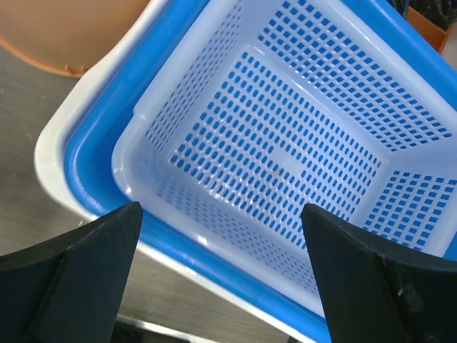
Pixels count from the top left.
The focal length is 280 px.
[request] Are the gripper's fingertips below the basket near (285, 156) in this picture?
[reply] yes
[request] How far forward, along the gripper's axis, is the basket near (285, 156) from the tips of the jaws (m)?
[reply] 0.175 m
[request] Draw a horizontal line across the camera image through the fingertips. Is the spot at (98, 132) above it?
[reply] yes
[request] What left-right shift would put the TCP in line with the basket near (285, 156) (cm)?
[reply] 8.2 cm to the right
